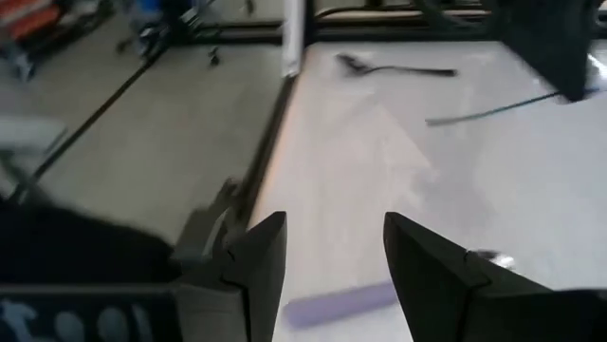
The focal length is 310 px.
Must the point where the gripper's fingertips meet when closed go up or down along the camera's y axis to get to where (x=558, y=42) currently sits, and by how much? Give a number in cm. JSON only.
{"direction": "up", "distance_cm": 10.0}

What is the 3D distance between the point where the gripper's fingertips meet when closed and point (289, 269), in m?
0.149

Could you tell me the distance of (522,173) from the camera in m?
0.293

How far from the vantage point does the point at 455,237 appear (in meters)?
0.252

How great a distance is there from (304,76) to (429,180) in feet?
0.828

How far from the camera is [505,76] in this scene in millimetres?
415

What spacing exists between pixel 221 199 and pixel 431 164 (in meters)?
0.208

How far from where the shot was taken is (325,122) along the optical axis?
0.376 meters

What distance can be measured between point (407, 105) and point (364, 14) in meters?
0.274

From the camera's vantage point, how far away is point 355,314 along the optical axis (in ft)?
0.709

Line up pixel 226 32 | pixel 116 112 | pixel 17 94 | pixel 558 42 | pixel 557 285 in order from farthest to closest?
pixel 17 94 > pixel 116 112 > pixel 226 32 > pixel 557 285 > pixel 558 42

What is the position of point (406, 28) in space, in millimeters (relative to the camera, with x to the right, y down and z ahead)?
(167, -243, 515)

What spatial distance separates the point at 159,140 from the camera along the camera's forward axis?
5.838 feet

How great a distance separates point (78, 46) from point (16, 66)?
55.8 centimetres

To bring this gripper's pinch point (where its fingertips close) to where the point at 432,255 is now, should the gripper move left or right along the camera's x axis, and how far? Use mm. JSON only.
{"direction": "right", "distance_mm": 19}

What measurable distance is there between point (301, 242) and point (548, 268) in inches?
7.47

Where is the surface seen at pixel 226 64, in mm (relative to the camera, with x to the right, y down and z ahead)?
(-638, -854, 2396)

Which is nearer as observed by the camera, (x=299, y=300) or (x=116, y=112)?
(x=299, y=300)

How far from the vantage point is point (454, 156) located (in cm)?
31.7

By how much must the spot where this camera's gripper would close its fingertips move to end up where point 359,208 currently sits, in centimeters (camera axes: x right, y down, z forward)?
(3.7, 1.4, 17.1)

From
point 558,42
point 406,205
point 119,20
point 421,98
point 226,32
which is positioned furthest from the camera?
point 119,20

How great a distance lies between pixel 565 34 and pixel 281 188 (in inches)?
9.49

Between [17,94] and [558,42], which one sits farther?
[17,94]

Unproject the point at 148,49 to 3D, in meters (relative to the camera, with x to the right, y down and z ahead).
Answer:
(-1.340, -1.035, 2.556)

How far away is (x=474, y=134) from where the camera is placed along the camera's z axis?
1.108 ft

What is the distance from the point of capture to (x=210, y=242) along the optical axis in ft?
0.688

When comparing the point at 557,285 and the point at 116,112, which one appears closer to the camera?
the point at 557,285
